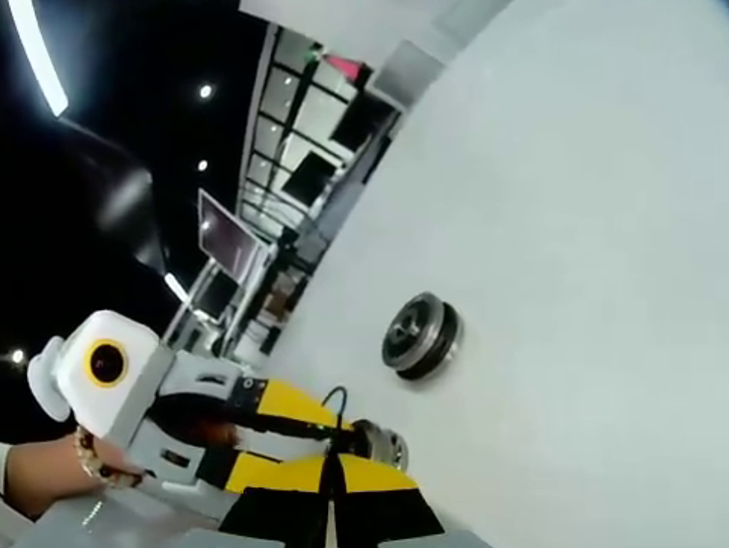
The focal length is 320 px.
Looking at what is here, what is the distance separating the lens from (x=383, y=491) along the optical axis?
0.241 feet

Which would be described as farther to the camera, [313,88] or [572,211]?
[313,88]

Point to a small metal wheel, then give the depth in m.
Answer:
(384, 442), 0.120 m

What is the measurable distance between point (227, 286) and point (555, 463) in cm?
383.5

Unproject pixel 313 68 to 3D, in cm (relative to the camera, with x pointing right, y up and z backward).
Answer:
(-53.2, 246.6, -321.9)

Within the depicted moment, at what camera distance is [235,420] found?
15.0 cm

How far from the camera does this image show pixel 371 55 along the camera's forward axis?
7.102 ft

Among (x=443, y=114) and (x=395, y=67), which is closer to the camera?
(x=443, y=114)

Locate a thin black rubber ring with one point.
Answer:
[331,400]

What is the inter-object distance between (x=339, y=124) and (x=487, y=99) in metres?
3.636

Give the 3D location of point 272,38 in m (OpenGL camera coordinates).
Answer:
(-0.939, 2.711, -2.803)

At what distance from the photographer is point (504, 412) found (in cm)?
9.7

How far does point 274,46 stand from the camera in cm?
293.6

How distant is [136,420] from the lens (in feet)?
0.452

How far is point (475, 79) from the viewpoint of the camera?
44.0 cm

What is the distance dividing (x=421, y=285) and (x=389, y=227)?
0.180m

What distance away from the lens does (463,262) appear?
7.28 inches

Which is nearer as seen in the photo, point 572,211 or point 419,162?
point 572,211

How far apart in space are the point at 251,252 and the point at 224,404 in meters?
0.672
